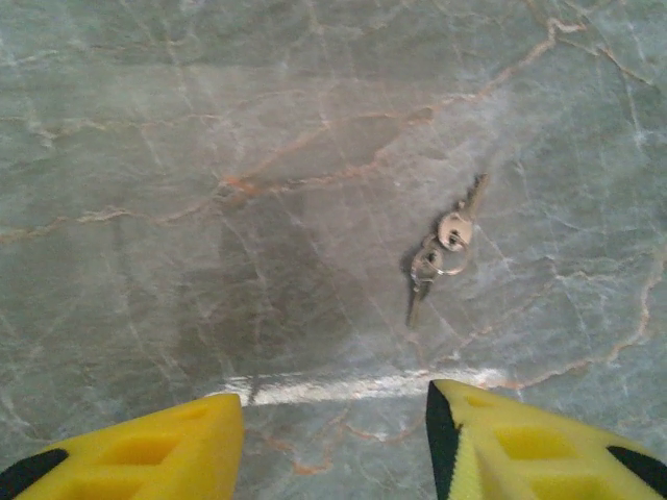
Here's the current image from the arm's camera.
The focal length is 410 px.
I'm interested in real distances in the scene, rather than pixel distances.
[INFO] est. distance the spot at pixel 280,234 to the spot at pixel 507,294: 9 centimetres
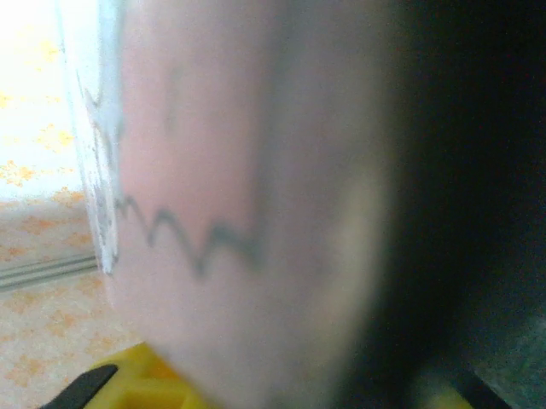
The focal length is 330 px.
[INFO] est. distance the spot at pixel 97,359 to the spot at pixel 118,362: 74 centimetres
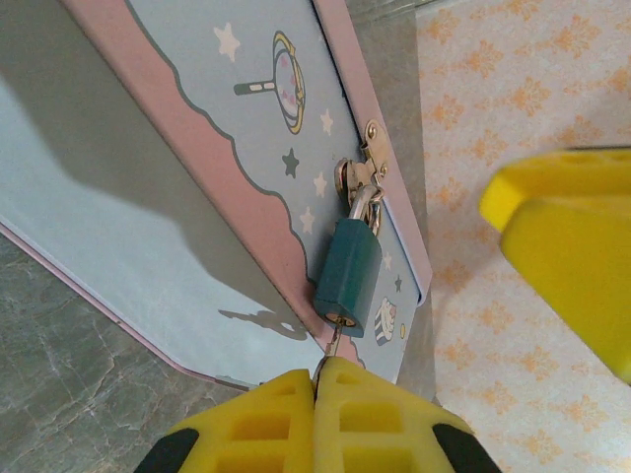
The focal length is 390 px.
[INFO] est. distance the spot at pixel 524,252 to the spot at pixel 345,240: 4 centimetres
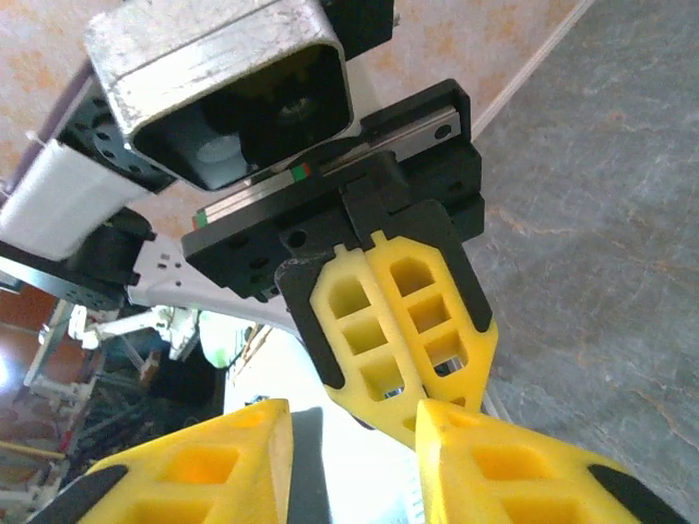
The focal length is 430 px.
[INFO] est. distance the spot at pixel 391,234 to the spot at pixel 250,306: 32 centimetres
